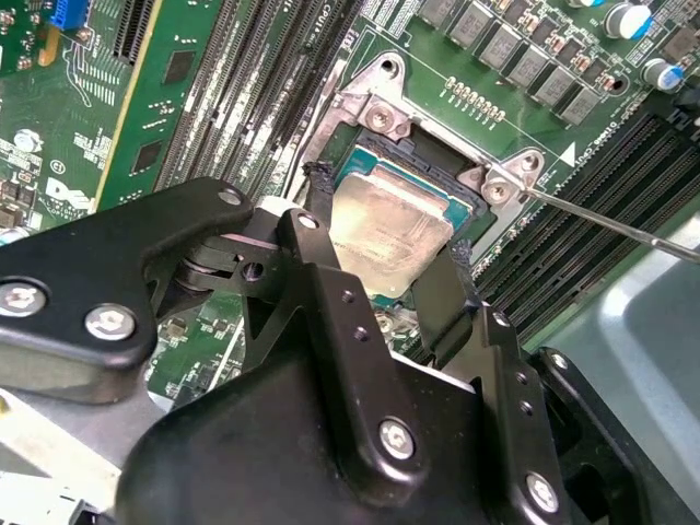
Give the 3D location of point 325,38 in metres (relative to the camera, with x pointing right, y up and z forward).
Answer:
(-0.007, 0.064, 0.124)

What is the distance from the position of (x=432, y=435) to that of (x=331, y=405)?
0.020 meters

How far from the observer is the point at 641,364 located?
14.8 cm

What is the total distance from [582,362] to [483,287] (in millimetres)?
48

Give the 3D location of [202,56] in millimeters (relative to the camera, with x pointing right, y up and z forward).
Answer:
(-42, 59, 125)

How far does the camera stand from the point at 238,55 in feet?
0.416

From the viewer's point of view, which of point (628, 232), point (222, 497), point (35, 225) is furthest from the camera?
point (35, 225)

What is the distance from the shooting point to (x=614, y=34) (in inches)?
4.64

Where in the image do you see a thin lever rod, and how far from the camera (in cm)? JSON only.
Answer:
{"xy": [613, 226], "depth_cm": 11.0}

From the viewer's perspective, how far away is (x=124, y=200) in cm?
13.5

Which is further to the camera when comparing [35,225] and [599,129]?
[35,225]

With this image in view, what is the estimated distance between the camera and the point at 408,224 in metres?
0.145

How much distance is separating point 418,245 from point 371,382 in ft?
0.286

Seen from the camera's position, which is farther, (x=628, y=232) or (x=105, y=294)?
(x=628, y=232)

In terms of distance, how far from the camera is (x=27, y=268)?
6.2 centimetres

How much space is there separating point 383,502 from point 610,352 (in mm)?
137

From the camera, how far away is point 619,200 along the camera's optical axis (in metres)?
0.148

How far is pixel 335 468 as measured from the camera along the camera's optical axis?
0.061m
